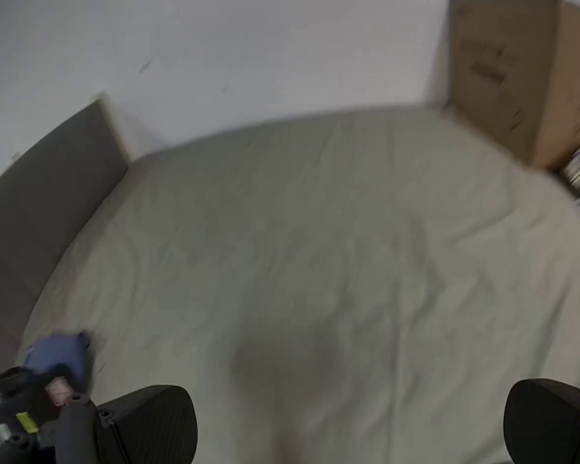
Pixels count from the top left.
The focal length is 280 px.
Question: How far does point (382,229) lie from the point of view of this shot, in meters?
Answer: 0.485 m

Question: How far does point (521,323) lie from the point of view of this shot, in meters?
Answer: 0.286 m

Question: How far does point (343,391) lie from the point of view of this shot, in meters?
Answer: 0.307 m

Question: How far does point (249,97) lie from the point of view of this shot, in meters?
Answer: 1.114 m

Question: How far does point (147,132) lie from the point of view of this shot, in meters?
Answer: 1.234 m

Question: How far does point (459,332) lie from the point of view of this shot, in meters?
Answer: 0.313 m

